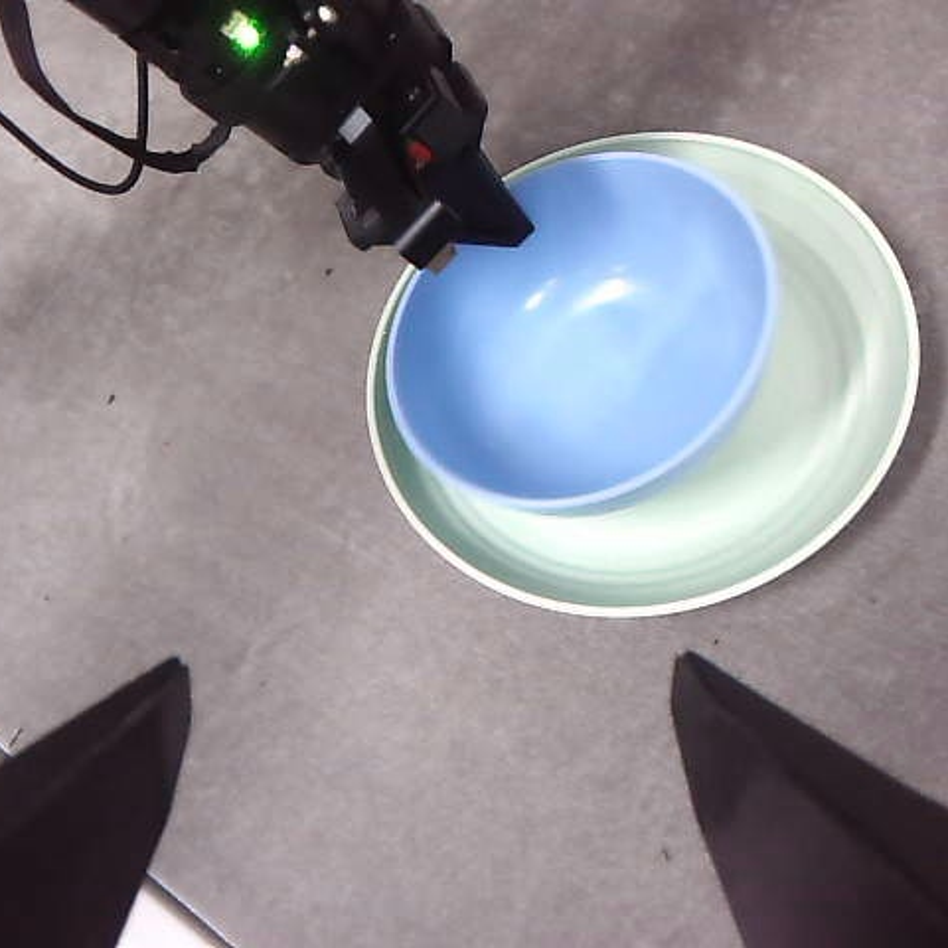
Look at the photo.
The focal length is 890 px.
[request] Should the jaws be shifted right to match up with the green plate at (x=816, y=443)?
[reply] yes
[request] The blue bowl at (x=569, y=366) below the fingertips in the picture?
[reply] no
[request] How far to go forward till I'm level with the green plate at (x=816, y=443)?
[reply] 200 mm
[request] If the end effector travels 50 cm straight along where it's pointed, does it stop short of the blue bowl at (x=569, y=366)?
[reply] no
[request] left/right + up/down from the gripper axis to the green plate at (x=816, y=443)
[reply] 139 mm right, then 35 mm down
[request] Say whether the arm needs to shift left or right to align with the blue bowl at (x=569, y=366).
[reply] right
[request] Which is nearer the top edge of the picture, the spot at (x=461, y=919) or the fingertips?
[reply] the fingertips
